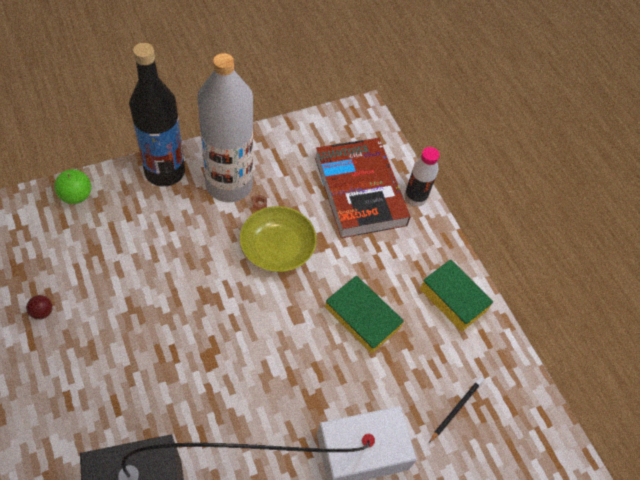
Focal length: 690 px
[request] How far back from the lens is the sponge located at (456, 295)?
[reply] About 1.17 metres.
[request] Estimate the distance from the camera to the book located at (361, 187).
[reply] About 1.28 metres.
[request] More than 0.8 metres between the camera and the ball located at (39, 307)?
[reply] Yep.
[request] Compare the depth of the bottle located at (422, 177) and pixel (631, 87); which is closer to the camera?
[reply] The bottle located at (422, 177).
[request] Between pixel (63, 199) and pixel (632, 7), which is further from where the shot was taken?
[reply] Pixel (632, 7).
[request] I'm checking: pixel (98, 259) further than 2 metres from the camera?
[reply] Nope.
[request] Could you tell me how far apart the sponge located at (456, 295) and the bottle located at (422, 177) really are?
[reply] About 0.22 metres.
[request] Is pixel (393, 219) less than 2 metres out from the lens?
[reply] Yep.
